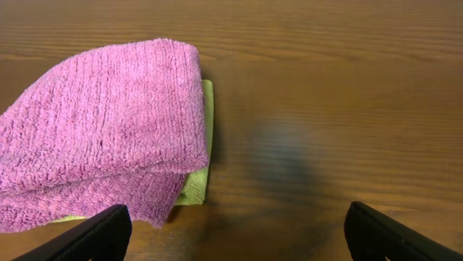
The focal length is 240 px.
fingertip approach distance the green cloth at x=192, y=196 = 7 cm.
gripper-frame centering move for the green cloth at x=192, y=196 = Left: 3 cm, down: 6 cm.
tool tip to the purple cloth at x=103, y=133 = 12 cm.
